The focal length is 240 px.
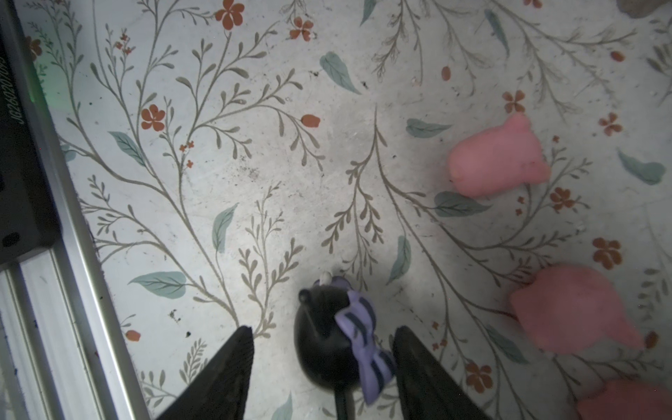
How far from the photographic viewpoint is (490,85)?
0.139 metres

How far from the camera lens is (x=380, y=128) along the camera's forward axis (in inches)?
5.49

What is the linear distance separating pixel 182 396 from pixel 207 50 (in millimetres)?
165

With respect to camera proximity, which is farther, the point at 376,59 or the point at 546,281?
the point at 376,59

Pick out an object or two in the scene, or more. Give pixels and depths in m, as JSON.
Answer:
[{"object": "floral mat", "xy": [218, 163], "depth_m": 0.142}, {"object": "black-and-lavender toy", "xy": [327, 341], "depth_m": 0.082}]

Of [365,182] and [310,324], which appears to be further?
[365,182]

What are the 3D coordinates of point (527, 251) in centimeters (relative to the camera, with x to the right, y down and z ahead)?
(11.4, 2.5, 13.2)

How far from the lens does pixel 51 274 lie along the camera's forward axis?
0.141 metres

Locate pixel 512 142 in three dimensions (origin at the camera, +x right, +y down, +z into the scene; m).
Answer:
(0.089, -0.027, 0.111)

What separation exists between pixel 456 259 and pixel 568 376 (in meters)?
0.081

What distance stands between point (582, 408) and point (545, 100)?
0.157m

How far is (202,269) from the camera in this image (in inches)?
5.44

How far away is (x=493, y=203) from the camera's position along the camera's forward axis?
0.134 meters

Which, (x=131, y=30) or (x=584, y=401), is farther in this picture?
(x=131, y=30)

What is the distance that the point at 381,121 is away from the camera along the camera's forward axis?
140 millimetres

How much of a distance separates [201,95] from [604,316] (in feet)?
0.755

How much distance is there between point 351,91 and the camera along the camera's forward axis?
0.141 m

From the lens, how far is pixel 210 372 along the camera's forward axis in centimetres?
7.0
